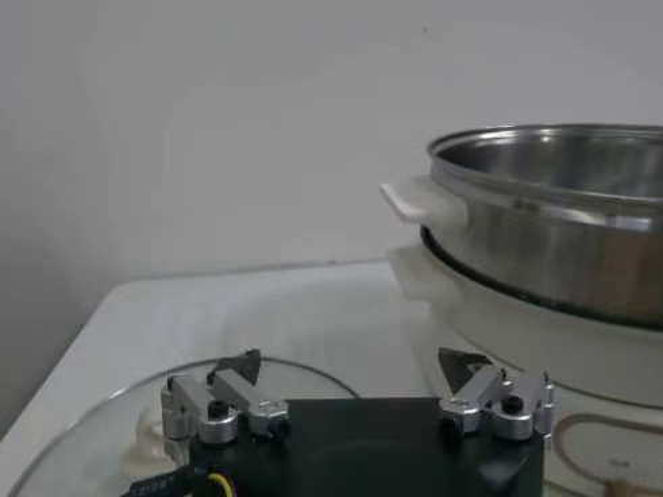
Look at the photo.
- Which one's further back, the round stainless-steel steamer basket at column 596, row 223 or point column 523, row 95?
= point column 523, row 95
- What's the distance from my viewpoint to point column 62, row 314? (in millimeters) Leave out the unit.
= 675
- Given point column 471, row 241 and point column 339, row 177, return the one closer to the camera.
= point column 471, row 241
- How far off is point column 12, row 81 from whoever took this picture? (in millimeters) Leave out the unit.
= 557
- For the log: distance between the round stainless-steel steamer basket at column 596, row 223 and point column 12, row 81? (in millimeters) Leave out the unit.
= 662
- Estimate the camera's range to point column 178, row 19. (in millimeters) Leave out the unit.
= 555
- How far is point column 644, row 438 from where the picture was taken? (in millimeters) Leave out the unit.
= 259
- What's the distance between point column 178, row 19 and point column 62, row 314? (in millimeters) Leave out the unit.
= 462
